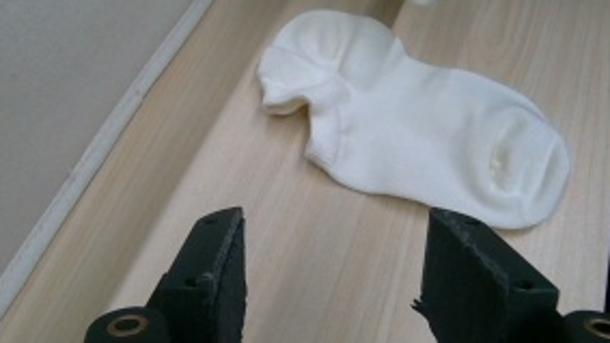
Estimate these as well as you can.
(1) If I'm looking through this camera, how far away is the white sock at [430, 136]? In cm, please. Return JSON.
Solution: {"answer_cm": 22.3}
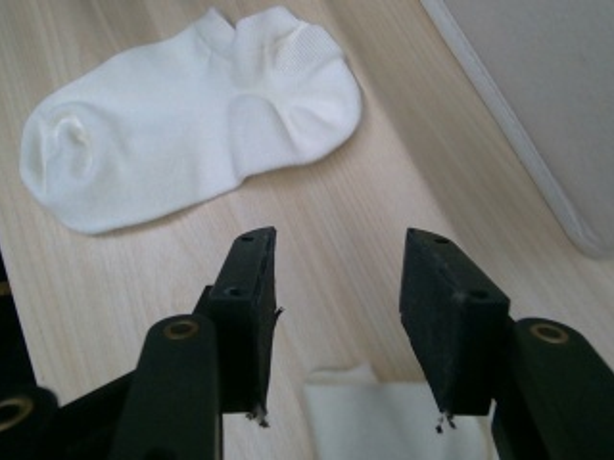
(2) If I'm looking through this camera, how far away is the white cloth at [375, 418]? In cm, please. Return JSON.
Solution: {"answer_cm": 15.7}
